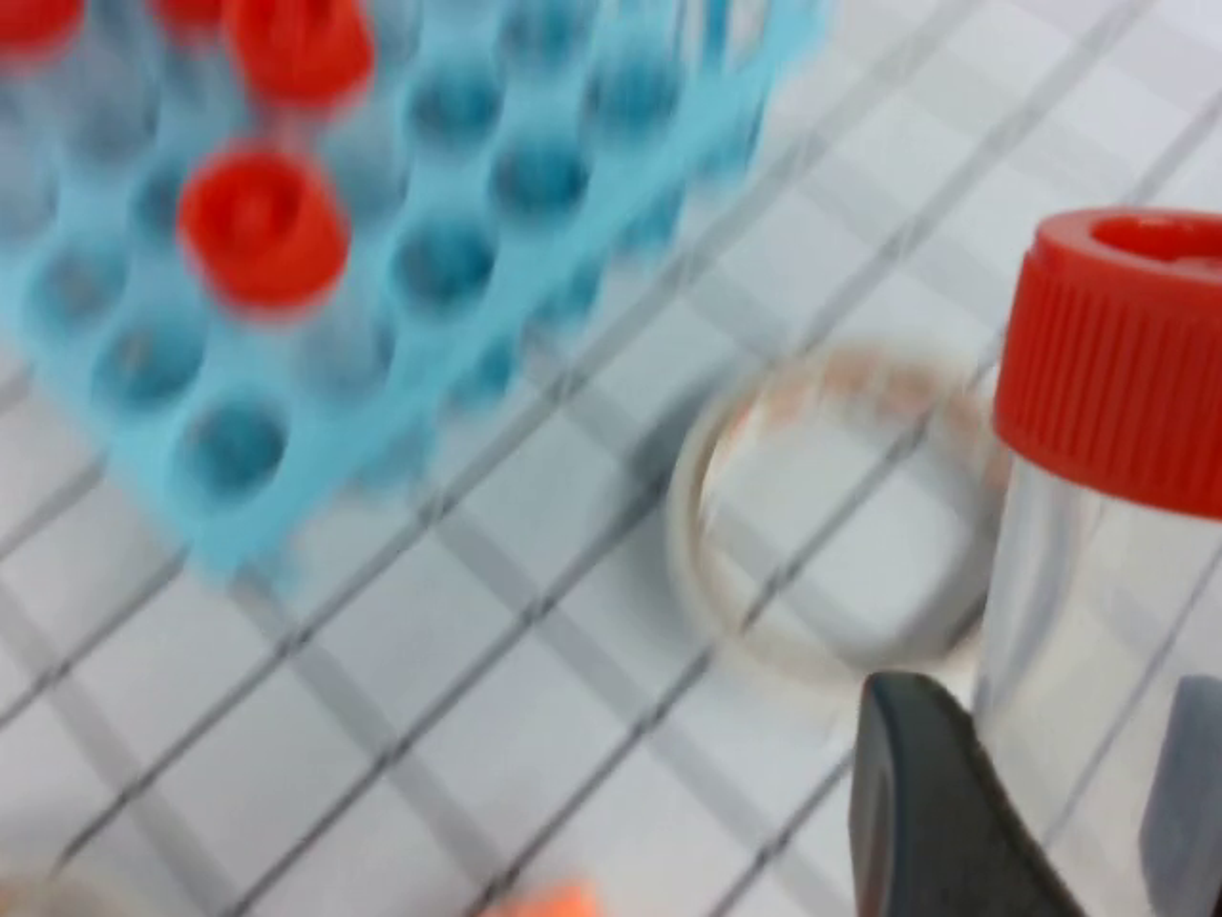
Prompt: If the camera's axes are x right, y down, z forward, what are the coordinates of the white tape roll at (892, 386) relative to the camera, in millimeters?
Response: [75, -22, 317]

